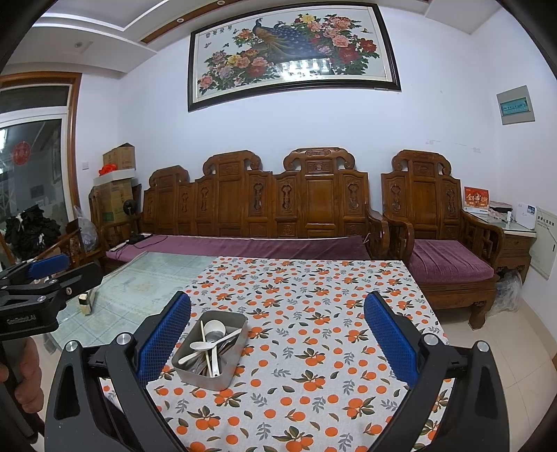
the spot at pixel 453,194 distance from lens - 47.5 inches.
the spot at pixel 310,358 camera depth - 16.5 inches.
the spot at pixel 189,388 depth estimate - 13.2 inches.
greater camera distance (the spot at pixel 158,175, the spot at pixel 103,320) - The spot at pixel 158,175.
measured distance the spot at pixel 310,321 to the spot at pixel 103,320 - 27.2 inches.
